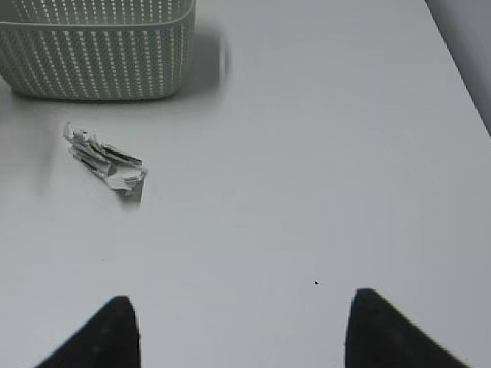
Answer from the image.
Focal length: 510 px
the waste paper located at (105, 162) fingertip range (mm):
347
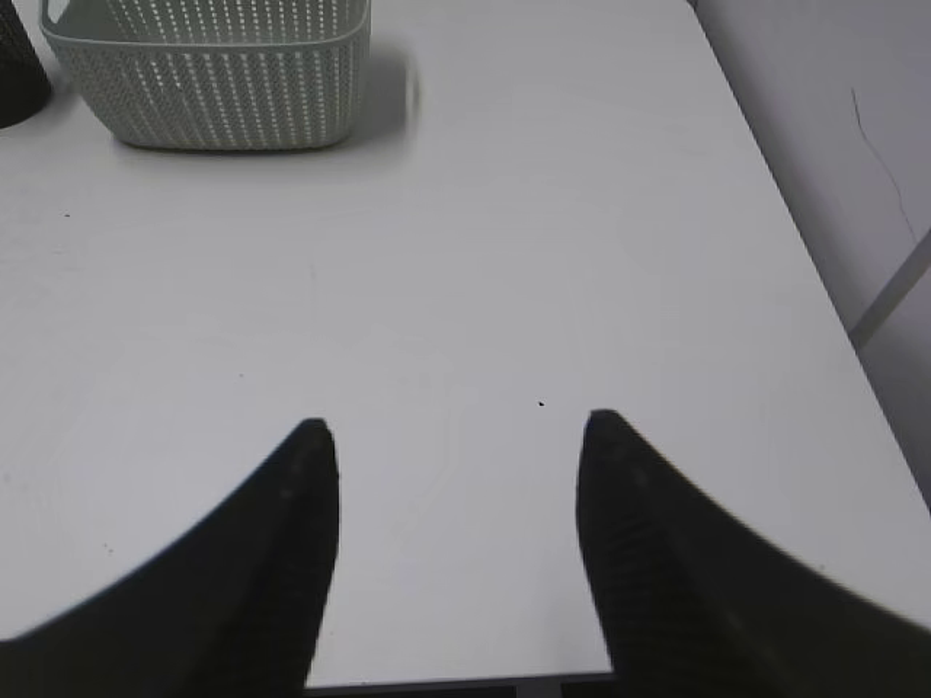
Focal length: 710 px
the basket located at (220, 74) fingertip range (mm):
395
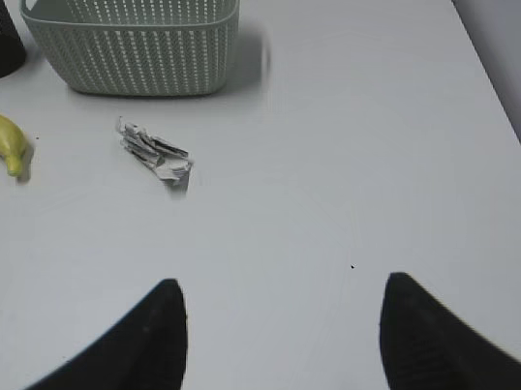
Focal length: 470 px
the waste paper located at (154, 154) fingertip range (mm):
347
